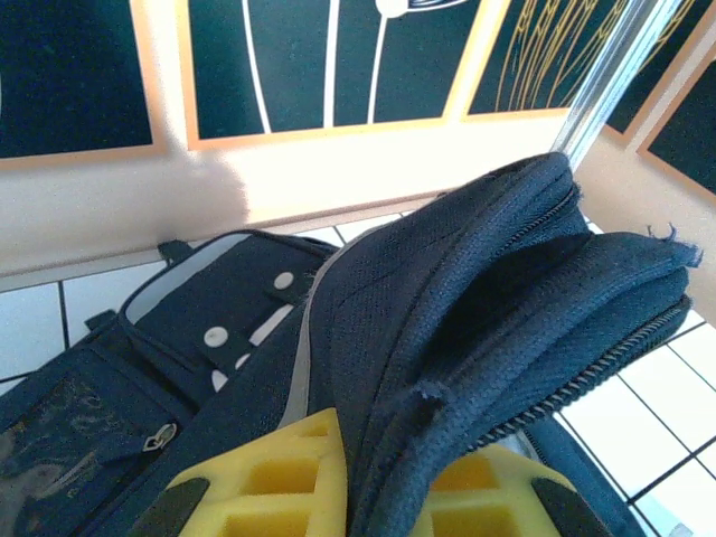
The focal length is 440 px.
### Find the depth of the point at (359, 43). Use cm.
44.7 cm

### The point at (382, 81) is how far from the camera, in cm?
49.1 cm

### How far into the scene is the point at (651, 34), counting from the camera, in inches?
23.3 in

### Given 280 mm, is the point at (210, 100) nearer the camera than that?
Nope

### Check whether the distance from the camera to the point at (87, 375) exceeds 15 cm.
Yep

